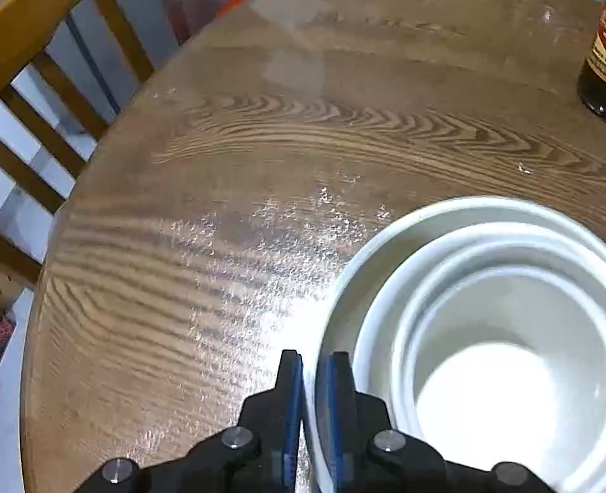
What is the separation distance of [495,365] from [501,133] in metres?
0.186

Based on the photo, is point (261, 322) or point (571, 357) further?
point (261, 322)

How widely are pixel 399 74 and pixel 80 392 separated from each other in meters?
0.326

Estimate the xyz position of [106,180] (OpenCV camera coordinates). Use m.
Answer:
(-0.153, -0.052, 0.274)

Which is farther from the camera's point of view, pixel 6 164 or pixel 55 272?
pixel 6 164

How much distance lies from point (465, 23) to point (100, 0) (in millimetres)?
471

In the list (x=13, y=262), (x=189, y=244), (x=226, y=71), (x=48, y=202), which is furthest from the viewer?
(x=48, y=202)

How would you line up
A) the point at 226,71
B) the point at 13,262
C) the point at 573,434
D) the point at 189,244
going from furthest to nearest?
1. the point at 13,262
2. the point at 226,71
3. the point at 189,244
4. the point at 573,434

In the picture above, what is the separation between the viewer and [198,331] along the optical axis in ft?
0.667

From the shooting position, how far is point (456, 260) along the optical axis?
0.124 meters

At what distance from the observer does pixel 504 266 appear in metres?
0.131

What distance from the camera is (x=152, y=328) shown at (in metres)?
0.207

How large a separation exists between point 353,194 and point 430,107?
10.3 cm

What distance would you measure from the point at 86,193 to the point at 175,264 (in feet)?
0.380

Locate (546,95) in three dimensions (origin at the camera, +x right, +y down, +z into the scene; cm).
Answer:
(20.7, -13.4, 27.1)

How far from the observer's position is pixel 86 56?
3.598 ft

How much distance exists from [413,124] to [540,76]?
0.156 m

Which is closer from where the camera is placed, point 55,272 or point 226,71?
point 55,272

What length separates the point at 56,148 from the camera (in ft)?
1.465

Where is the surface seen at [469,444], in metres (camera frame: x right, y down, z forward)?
(0.063, 0.076, 0.126)

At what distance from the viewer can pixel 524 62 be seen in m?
0.296

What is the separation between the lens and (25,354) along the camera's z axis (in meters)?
0.211

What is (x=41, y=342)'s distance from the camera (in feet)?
0.693
